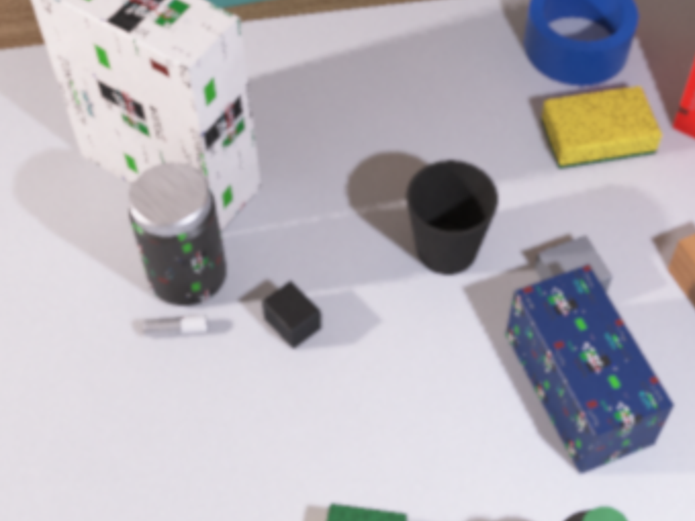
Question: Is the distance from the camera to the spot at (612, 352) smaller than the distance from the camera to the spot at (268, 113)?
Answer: Yes

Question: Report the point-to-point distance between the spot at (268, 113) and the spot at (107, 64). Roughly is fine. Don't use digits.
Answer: Two hundred sixteen millimetres

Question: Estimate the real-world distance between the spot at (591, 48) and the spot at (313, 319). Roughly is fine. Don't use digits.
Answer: Three hundred sixty-five millimetres

